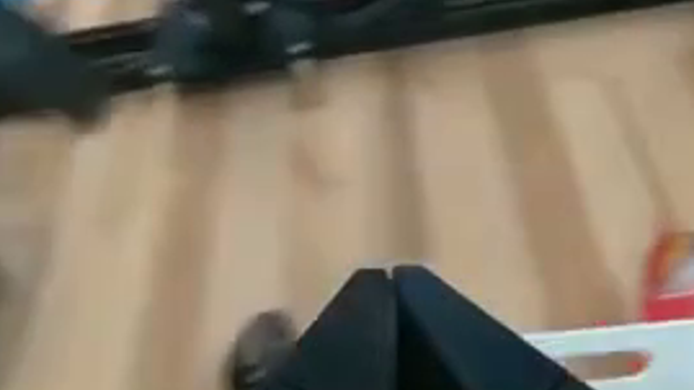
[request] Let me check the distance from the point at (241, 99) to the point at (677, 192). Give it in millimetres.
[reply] 309
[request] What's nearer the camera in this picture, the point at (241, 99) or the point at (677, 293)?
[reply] point at (677, 293)
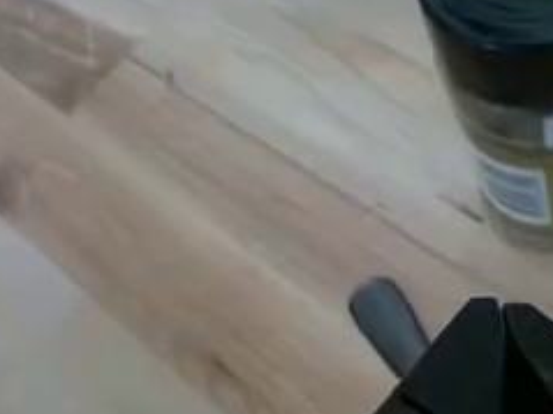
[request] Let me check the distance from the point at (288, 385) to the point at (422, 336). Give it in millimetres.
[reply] 44
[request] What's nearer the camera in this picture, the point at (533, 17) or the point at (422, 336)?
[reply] point at (533, 17)
